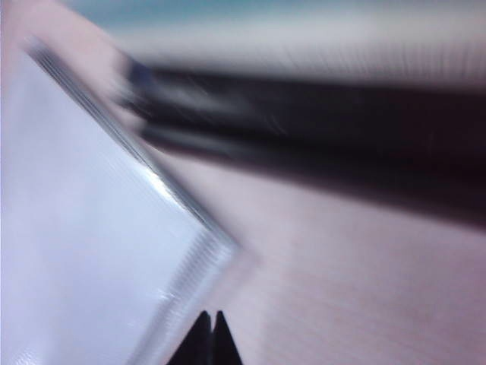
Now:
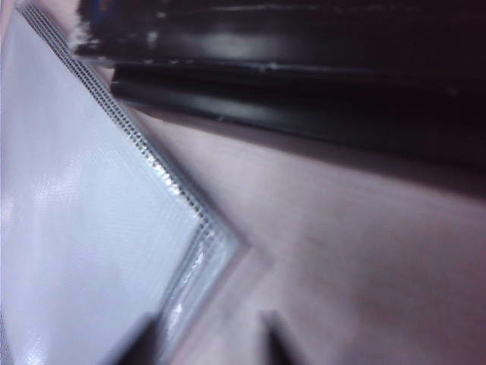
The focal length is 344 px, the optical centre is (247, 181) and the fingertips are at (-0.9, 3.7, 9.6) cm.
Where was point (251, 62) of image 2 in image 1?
[266, 126]
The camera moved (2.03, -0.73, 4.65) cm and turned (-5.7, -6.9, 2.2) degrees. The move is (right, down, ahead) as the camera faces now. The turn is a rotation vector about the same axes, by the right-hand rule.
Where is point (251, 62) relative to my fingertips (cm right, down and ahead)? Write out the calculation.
In image 1: (266, 126)
Lens distortion: small
Without the rotation = (266, 126) rotated by (5.7, 6.9, -2.2) degrees = (306, 88)
Shift in x = 306 − 251 = 55 px
Pixels from centre = 306 − 247 = 59 px
Depth = (focal length × move right − pixels from centre × move ahead) / shift = (344 × 2.03 − 59 × 4.65) / 55 = (698.32 − 274.35) / 55 = 423.97 / 55 = 7.7 cm
Right of the camera = (x − centre x) × depth / focal length = (251 − 247) × 7.7 / 344 = 0.1 cm
Down from the camera = (y − centre y) × depth / focal length = (62 − 181) × 7.7 / 344 = -2.7 cm
Offset = (right, down, depth) − fingertips = (0.1, -2.7, 7.7) − (-0.9, 3.7, 9.6) = (1.0, -6.4, -1.9) cm
Would closing now pinch that exact spot? no
